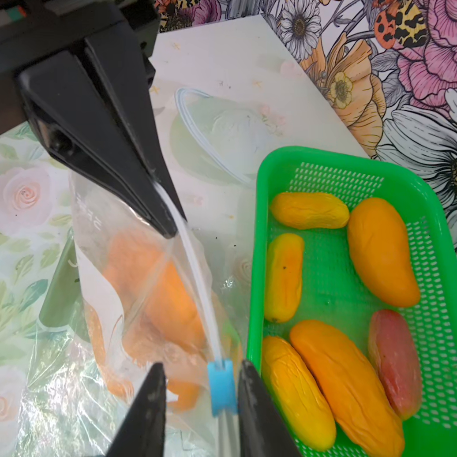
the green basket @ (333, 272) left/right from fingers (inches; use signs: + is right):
7.9
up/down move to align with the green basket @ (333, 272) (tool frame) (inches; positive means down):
8.0
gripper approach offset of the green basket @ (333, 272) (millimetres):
306
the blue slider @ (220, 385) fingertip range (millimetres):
6
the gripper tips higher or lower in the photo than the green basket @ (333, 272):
lower
